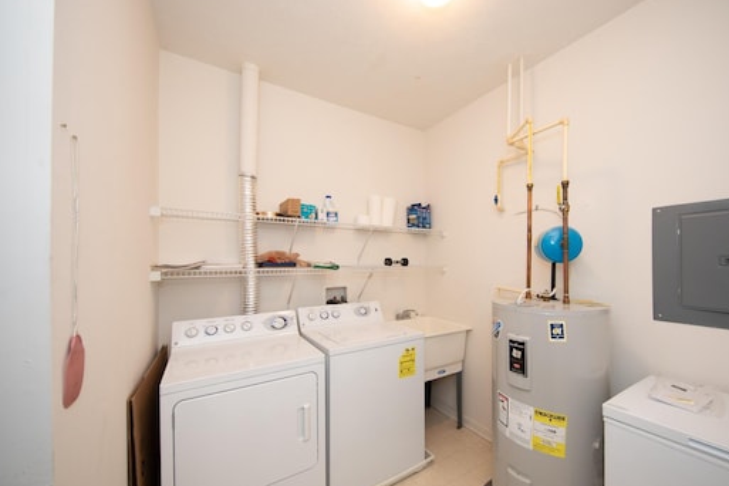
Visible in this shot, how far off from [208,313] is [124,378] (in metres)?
0.93

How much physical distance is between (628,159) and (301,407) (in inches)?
85.2

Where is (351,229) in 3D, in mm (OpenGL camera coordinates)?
(-74, 98, -2602)

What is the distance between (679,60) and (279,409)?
2572 millimetres

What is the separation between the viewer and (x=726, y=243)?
1.06 m

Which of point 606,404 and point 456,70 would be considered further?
point 456,70

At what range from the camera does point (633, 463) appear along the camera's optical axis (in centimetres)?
84

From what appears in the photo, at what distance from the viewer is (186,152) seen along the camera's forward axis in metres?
2.15

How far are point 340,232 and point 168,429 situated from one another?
5.55 feet

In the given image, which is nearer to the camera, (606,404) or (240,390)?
(606,404)

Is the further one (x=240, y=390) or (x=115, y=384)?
(x=240, y=390)

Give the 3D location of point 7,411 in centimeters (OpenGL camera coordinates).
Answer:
(-70, -35, -64)

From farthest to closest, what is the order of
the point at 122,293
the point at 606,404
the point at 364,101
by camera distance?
the point at 364,101, the point at 122,293, the point at 606,404

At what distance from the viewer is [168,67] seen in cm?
216

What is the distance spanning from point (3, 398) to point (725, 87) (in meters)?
2.57

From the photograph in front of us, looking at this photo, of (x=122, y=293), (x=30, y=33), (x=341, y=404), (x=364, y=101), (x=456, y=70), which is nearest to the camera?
(x=30, y=33)

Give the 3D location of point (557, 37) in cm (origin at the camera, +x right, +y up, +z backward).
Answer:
(121, 125, -173)

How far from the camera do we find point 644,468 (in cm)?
81

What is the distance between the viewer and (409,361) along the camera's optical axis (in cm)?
177

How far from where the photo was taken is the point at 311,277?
2408 millimetres

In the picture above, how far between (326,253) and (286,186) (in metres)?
0.61

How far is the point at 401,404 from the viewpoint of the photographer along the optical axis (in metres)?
1.72

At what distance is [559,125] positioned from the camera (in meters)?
1.71
